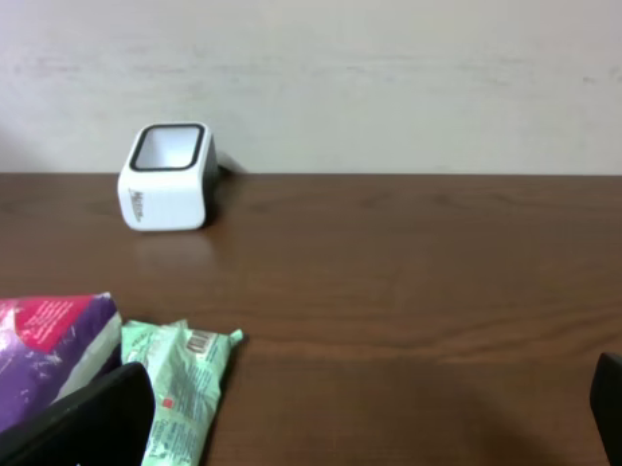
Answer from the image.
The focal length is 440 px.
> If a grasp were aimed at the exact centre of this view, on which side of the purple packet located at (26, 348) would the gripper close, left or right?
right
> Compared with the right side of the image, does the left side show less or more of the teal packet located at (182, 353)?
more
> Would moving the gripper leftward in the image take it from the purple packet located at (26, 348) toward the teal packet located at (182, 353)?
no
